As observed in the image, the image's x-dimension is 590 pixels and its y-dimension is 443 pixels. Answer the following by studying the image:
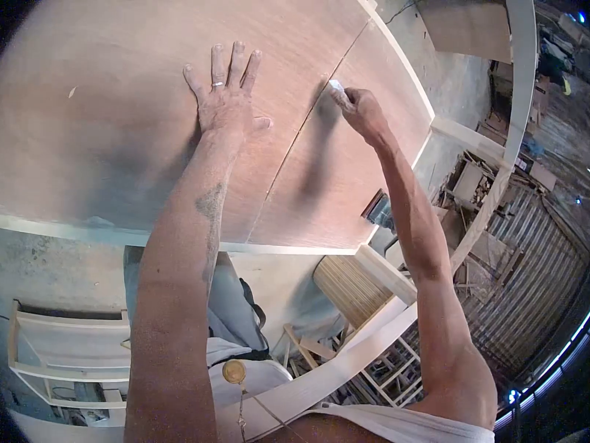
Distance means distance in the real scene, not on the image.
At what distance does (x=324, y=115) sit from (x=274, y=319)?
191.3cm

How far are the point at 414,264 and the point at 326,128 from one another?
315 mm

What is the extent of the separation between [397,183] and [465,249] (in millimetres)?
516

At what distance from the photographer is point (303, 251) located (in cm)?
65.5

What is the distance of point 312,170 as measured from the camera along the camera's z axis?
1.601 feet

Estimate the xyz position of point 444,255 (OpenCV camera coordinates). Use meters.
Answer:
(0.222, 0.050, 0.280)

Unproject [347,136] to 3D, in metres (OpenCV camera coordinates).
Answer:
(0.119, -0.197, 0.488)

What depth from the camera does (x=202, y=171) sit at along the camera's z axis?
203mm

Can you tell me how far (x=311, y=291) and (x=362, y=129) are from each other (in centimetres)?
195.8

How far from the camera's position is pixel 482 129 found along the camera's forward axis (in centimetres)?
218.2

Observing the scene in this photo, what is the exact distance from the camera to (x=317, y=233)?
62.3 centimetres

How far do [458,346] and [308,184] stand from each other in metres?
0.426

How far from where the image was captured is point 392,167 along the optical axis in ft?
1.025

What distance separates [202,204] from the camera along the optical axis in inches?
7.32

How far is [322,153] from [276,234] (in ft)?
0.690

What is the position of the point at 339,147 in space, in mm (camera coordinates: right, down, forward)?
(101, -171, 492)

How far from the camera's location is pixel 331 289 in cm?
172.4

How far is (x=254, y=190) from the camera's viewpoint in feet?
1.393
